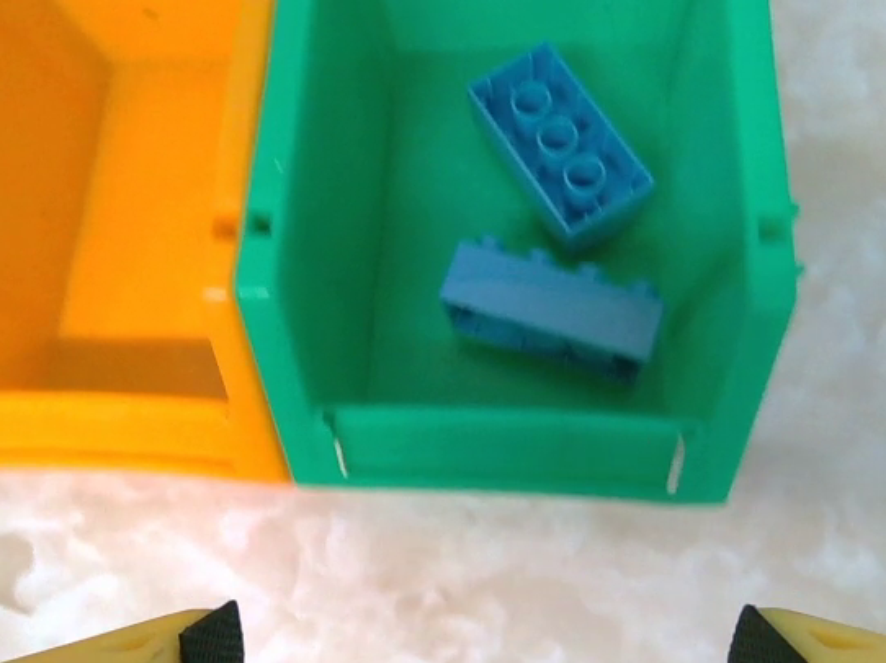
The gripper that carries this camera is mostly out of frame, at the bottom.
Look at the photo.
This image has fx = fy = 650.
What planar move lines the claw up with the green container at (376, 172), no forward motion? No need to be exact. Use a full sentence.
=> The alignment correction needed for the green container in the gripper frame is 36 mm to the left and 47 mm up.
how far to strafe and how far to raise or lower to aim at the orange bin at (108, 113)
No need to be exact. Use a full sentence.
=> In the wrist camera view, aligning the jaws with the orange bin takes a move of 149 mm to the left and 65 mm up.
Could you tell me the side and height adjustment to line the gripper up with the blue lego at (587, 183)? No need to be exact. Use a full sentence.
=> For the TCP to aim directly at the blue lego at (587, 183), the required in-plane correction is 34 mm to the right and 45 mm up.
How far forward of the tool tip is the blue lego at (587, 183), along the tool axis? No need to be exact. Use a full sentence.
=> The along-axis distance from the fingertips to the blue lego at (587, 183) works out to 148 mm.
